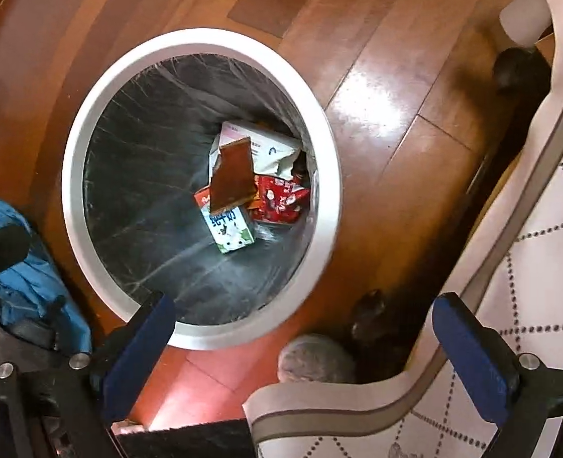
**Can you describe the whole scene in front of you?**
I'm looking down into a round bin with a white rim and a dark liner, which holds a few pieces of colorful packaging. The bin stands on a shiny brown wooden floor, with light patterned fabric on the right and something blue on the left. My two gripper fingers show at the lower edges of the view.

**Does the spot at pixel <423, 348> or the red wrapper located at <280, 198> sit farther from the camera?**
The red wrapper located at <280, 198>.

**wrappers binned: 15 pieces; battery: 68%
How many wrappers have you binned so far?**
I have binned 15 wrappers so far.

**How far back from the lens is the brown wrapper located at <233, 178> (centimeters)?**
Approximately 34.0 cm.

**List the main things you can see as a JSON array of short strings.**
["round bin with a white rim and dark liner", "brown wrapper", "red wrapper", "white crumpled packaging", "small green and white packet", "wooden floor", "light patterned fabric with a taupe band", "blue fabric or bag", "gripper fingers"]

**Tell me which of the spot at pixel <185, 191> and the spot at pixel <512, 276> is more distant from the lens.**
The spot at pixel <185, 191>.

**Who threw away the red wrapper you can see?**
I can't tell from the photo.

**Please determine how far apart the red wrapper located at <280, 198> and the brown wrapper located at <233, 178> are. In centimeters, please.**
Approximately 5.8 cm.

